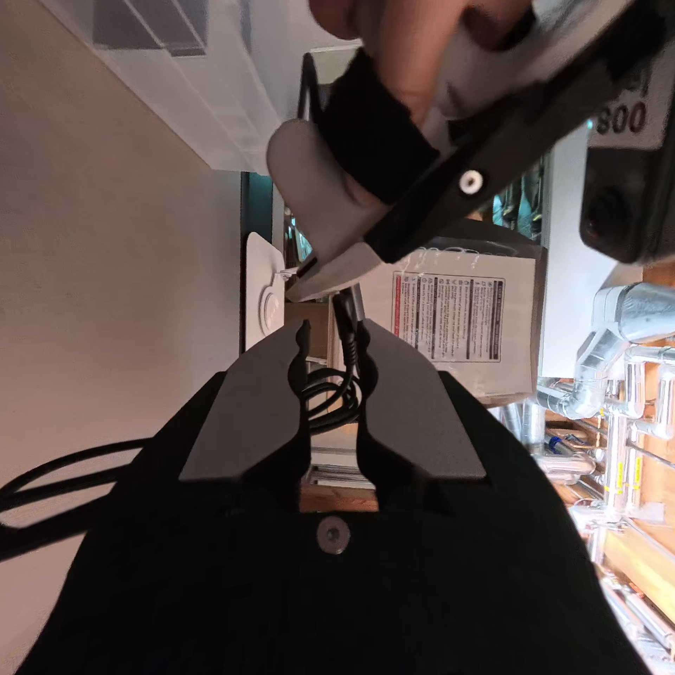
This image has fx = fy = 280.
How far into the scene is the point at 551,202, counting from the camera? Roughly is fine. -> Its depth is about 245 centimetres.
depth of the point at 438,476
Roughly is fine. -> Maybe 6 centimetres.
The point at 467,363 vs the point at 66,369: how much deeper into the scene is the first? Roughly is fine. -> My estimate is 26 centimetres.
